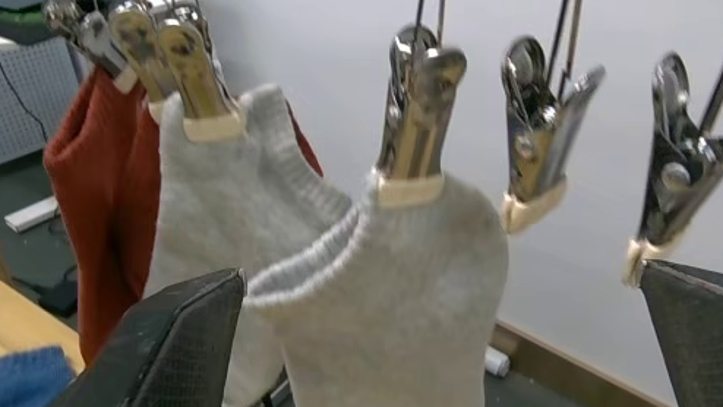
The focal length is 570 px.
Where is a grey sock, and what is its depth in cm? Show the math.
Location: (382, 312)
Edge pixels: (259, 314), (485, 349)
Size in the image = sqrt((485 - 259)^2 + (349 - 314)^2) = 229 px
Real size: about 8.1 cm
Distance from the camera = focal length * real size / size in the image = 570 * 8.1 / 229 = 20.2 cm
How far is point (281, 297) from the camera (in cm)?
18.9
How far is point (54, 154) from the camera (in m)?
0.245
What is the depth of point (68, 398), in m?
0.064
